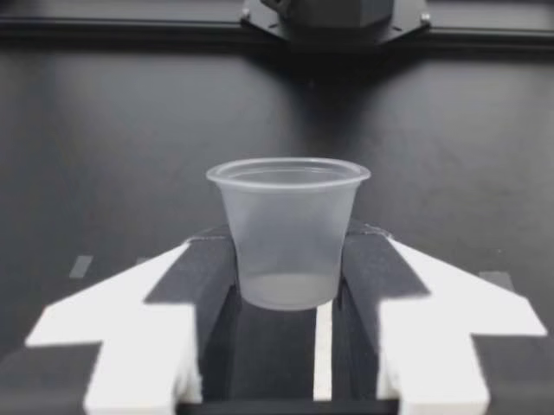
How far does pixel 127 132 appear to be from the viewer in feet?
1.533

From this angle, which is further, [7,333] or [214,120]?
[214,120]

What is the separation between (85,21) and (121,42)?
49mm

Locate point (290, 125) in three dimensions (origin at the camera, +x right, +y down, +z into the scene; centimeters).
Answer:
(-0.3, -6.7, 47.2)

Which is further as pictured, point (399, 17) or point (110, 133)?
point (399, 17)

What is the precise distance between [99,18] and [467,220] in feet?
1.518

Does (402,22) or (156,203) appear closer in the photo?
(156,203)

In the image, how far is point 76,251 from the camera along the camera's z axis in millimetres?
362

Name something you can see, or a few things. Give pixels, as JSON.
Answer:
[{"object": "cup", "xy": [288, 228]}]

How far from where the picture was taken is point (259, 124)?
47.4 centimetres

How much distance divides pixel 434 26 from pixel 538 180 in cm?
27.1

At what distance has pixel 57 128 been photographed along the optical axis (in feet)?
1.554

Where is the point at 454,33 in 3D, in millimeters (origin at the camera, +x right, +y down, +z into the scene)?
(169, -180, 579)

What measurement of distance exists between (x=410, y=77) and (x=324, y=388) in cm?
34.5

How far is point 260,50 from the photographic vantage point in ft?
1.904

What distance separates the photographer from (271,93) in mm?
513

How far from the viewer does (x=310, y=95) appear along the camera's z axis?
50.9cm

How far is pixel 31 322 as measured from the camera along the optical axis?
31.9cm
